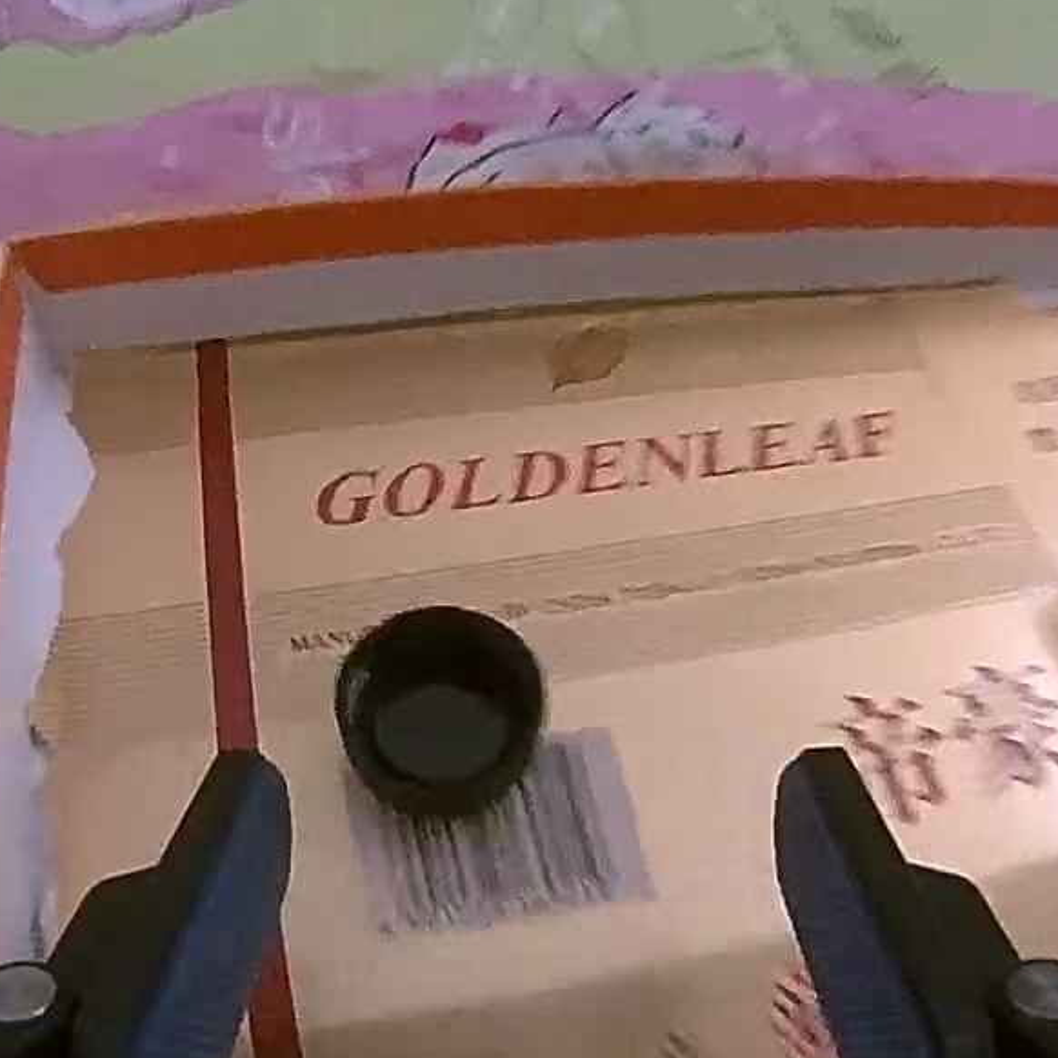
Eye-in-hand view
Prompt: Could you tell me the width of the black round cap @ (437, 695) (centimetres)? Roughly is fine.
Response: about 3 centimetres

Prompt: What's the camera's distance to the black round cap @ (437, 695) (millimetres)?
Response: about 163 millimetres

